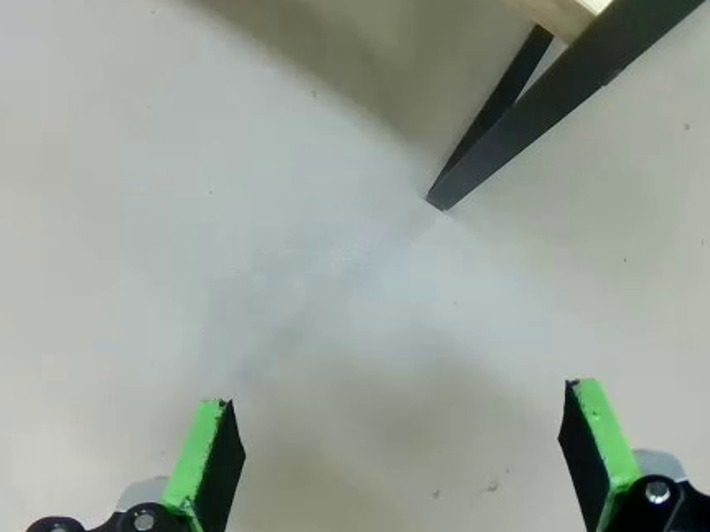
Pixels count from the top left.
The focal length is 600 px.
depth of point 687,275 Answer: 9.7 in
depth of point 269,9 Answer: 9.6 in
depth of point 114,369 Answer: 9.0 in
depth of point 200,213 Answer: 9.3 in
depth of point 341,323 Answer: 9.3 in
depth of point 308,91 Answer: 9.5 in
